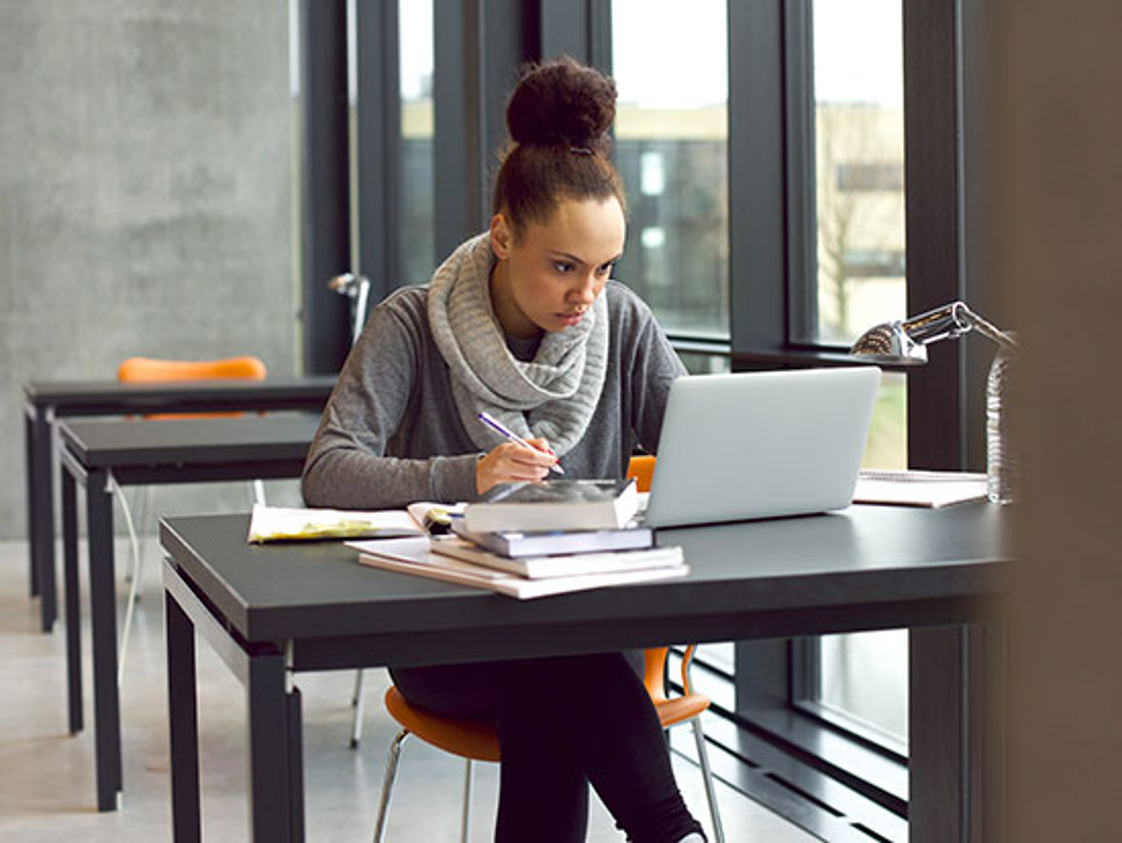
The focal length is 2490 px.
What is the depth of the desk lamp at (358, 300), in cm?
722.1
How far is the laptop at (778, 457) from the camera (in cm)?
367.6
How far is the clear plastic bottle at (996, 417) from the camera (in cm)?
383.9
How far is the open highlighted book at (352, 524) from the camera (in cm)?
370.4
